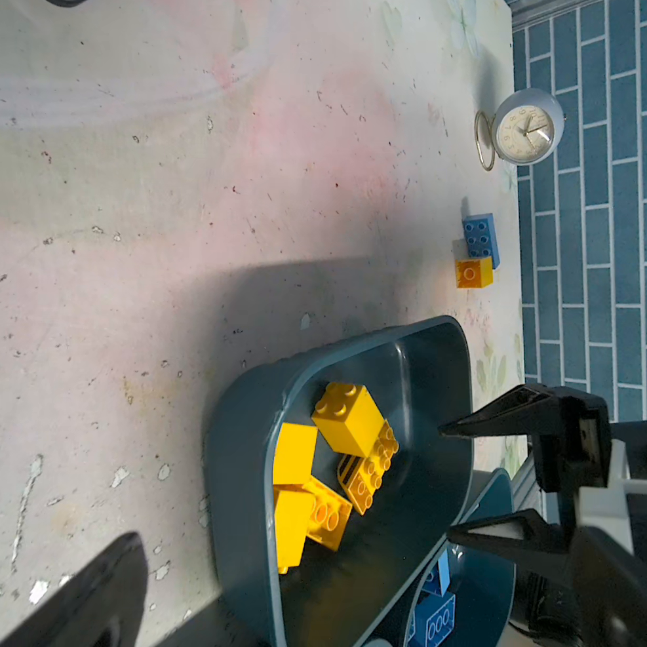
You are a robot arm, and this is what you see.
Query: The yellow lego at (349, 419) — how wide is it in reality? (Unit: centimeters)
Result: Approximately 5.0 cm.
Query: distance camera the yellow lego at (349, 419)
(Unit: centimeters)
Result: About 30.6 cm from the camera.
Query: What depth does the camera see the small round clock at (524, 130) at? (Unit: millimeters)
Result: About 585 mm from the camera.
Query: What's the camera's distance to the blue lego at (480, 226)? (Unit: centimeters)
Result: Roughly 54.8 cm from the viewpoint.
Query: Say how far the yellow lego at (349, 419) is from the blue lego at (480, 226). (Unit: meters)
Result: Straight line: 0.329 m.
